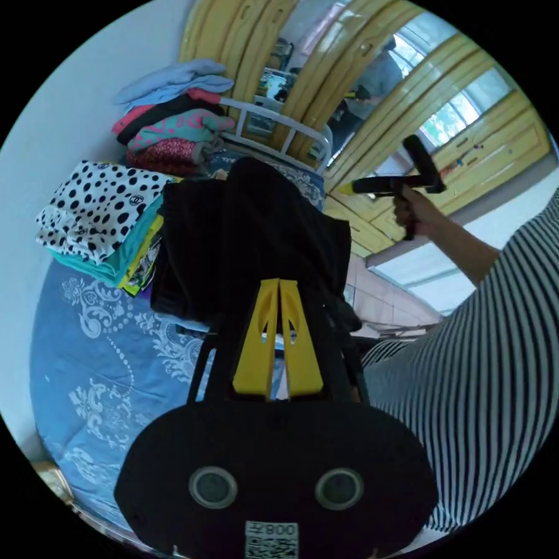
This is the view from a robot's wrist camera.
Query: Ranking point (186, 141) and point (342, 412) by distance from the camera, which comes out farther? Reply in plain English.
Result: point (186, 141)
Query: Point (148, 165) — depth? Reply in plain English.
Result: Close to 79.6cm.
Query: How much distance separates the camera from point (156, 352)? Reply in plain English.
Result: Approximately 83.2cm.
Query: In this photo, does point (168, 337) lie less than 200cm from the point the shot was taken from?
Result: Yes
